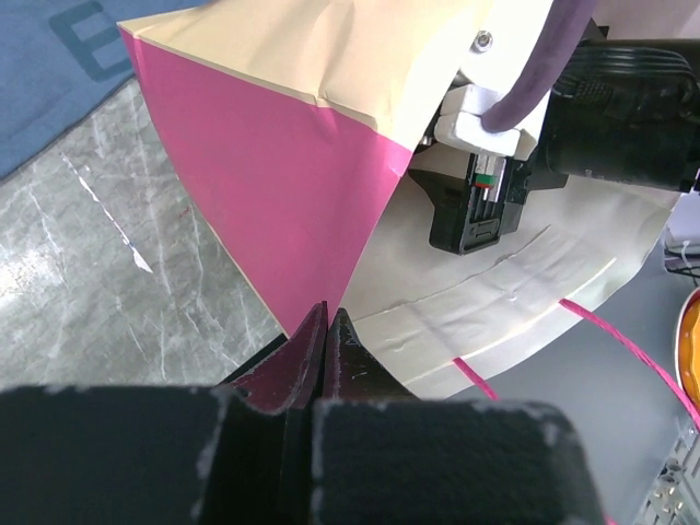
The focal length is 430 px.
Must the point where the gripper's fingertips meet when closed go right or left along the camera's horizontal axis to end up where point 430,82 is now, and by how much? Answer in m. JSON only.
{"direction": "right", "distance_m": 0.026}

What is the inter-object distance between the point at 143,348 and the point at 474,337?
25.1 centimetres

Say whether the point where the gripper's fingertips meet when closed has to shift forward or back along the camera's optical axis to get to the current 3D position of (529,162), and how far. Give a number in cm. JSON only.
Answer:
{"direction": "forward", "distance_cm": 2.7}

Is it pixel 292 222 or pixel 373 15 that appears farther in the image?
pixel 292 222

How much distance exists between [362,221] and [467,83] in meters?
0.048

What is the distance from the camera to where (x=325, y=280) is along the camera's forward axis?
0.143m

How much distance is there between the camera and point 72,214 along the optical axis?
313mm

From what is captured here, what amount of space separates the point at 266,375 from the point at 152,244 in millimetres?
288

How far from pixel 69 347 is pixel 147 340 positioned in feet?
0.168

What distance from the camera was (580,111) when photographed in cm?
16.8

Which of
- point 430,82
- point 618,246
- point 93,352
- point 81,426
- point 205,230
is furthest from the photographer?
point 205,230

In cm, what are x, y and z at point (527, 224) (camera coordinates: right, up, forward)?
(10.4, 2.4, 24.8)

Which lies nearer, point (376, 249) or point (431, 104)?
point (431, 104)

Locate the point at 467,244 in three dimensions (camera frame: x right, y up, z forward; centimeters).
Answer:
(5.2, 0.9, 18.6)

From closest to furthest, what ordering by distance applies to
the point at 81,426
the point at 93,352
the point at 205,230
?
the point at 81,426, the point at 93,352, the point at 205,230

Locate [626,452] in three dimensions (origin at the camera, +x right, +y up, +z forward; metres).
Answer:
(0.382, -0.257, 0.582)

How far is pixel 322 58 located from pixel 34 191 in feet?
0.935

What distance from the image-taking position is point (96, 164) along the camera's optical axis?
323mm

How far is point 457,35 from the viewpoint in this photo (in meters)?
0.107

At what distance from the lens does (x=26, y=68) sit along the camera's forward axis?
30.4 centimetres

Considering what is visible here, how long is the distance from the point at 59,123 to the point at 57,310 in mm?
136

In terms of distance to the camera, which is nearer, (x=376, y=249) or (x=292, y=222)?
(x=292, y=222)

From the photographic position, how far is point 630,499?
577 mm

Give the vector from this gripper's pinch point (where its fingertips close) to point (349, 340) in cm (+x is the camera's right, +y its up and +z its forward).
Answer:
(0.6, -0.1, -4.1)

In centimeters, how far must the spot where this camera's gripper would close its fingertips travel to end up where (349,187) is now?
5.0

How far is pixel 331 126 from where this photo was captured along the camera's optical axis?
11.8 centimetres

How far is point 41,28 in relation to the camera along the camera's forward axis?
311mm
